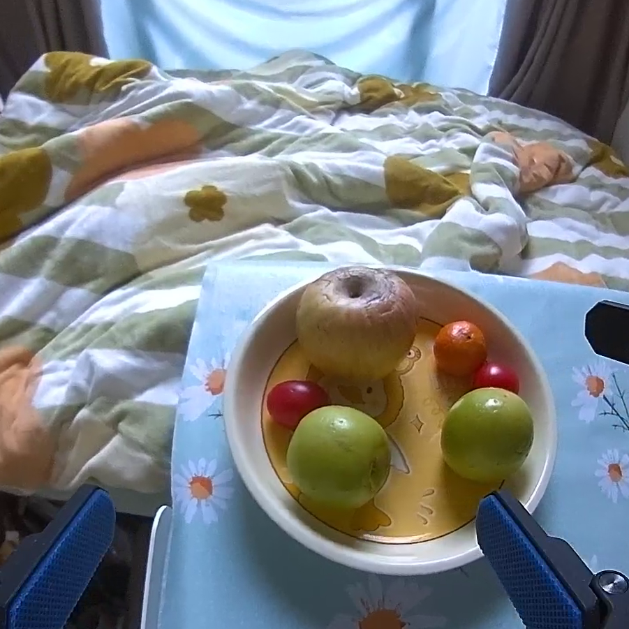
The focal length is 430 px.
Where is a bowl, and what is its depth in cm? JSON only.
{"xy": [418, 526], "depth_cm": 22.4}
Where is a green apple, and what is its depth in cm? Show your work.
Location: (336, 457)
Edges: (323, 505), (355, 409)
Size in pixels = √((355 − 323)² + (505 − 409)²) = 101 px
Actual size ≈ 5.0 cm
Depth = focal length × actual size / size in pixels = 430 × 5.0 / 101 = 21.3 cm
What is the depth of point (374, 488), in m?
0.209
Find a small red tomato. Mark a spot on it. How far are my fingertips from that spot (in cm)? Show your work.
Where the fingertips would meet: pixel (296, 478), depth ≈ 13.1 cm
Small red tomato: pixel (290, 401), depth ≈ 24.1 cm
Ahead = object depth − fingertip depth = 24.1 − 13.1 = 11.0 cm
Right of the fingertips ≈ -0.4 cm
Down from the fingertips ≈ -1.5 cm
Total distance = √(ahead² + right² + down²) = √(11.0² + (-0.4)² + (-1.5)²) = 11.1 cm
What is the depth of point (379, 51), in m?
1.135
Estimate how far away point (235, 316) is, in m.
0.313
